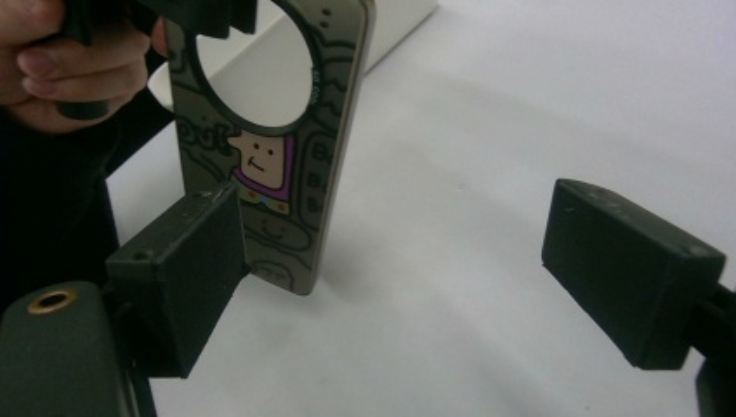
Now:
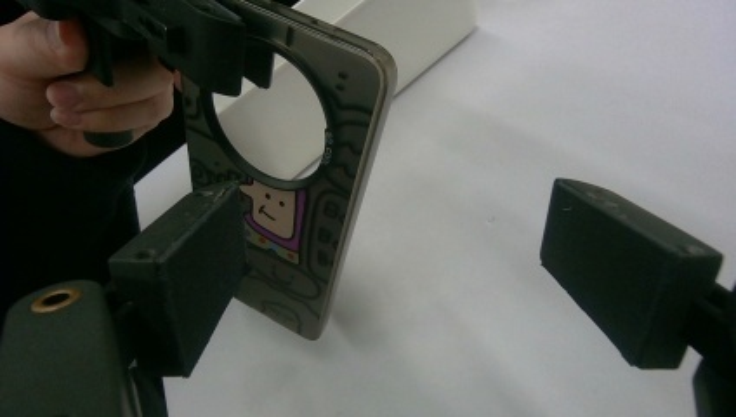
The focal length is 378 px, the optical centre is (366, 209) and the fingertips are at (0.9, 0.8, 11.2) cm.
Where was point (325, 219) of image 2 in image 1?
[314, 162]
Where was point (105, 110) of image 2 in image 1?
[80, 77]
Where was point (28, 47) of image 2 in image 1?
out of view
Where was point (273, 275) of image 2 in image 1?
[264, 231]
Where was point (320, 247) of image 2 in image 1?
[310, 193]
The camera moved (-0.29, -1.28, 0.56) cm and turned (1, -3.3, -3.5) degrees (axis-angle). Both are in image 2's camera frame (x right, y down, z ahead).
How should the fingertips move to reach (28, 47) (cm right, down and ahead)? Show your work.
In image 1: out of view, so can't triangulate
Depth ≈ 15.6 cm
Right of the camera ≈ -14.1 cm
Down from the camera ≈ -6.7 cm
From the fingertips = (right, down, depth) − fingertips = (-14.1, -6.7, 15.6) − (0.9, 0.8, 11.2) = (-15.0, -7.5, 4.4) cm
Is that point where the fingertips would close? no
